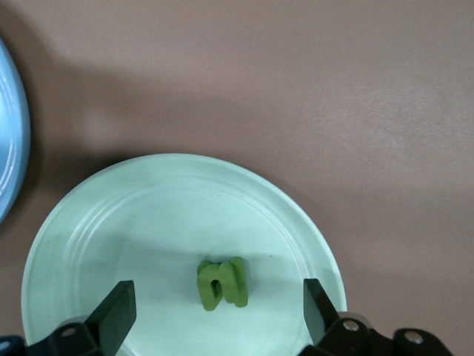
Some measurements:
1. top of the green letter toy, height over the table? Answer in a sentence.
Its top is 2.1 centimetres up.
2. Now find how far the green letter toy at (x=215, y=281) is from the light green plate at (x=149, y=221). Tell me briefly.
About 5.7 centimetres, straight-line.
